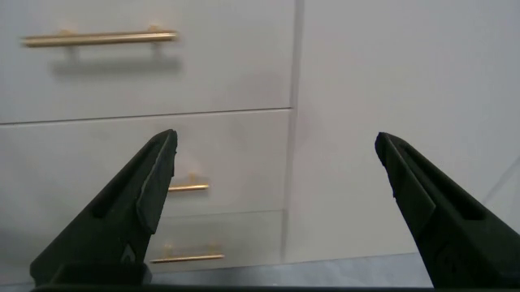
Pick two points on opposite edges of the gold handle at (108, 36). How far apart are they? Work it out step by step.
Real size: about 14.7 cm
Endpoints: (22, 40), (176, 33)
Size in the image = sqrt((176 - 22)^2 + (40 - 33)^2) = 154 px
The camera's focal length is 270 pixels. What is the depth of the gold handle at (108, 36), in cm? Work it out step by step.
Depth = focal length * real size / size in the image = 270 * 14.7 / 154 = 25.8 cm
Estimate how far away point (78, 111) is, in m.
0.334
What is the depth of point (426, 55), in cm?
33.6
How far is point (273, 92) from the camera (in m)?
0.348
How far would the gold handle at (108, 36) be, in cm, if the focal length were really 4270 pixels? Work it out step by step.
Depth = focal length * real size / size in the image = 4270 * 14.7 / 154 = 407.6 cm
